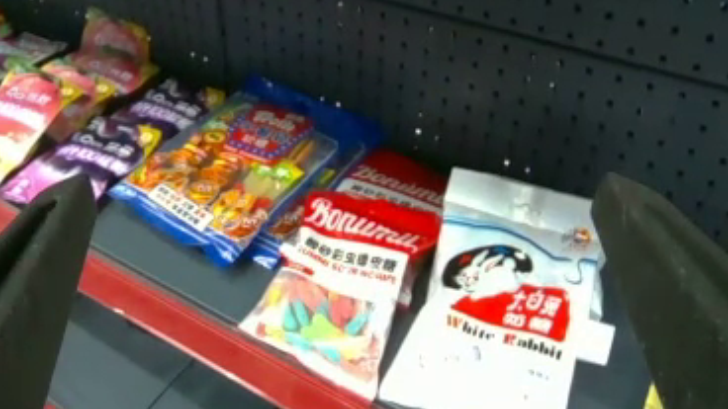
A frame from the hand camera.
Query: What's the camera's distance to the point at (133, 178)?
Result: 63 cm.
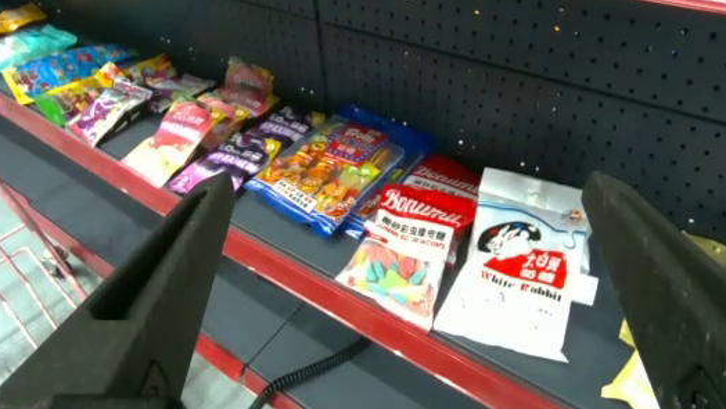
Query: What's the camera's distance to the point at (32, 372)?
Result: 7 cm.
